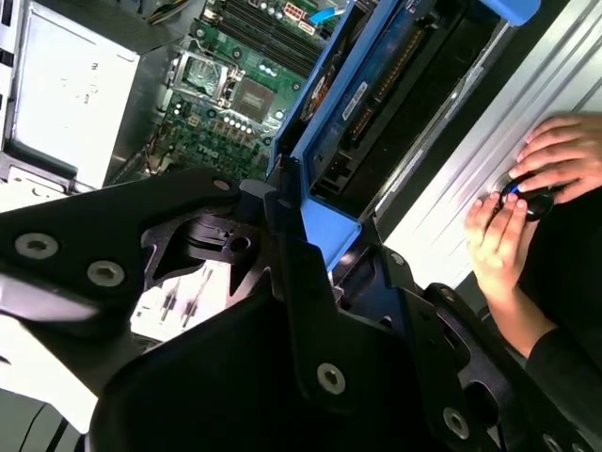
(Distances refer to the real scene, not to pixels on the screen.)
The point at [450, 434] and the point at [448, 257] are fifty-six centimetres apart.
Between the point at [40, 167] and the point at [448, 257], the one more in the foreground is the point at [40, 167].
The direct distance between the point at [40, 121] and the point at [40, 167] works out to four centimetres.
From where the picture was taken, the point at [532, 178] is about forty-eight centimetres away.
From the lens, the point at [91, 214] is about eight centimetres away.
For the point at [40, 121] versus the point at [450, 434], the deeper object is the point at [40, 121].
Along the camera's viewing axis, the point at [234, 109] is forty-four centimetres out.
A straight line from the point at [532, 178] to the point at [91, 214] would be fifty-three centimetres long.
